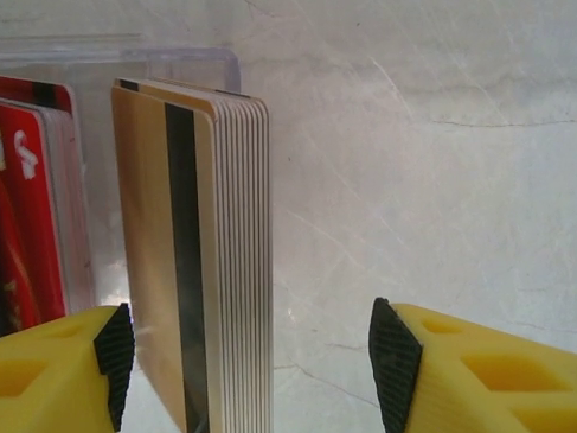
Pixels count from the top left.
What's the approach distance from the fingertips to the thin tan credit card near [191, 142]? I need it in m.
0.009 metres
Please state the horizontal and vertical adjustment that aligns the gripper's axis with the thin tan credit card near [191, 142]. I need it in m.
0.011 metres to the left; 0.037 metres up
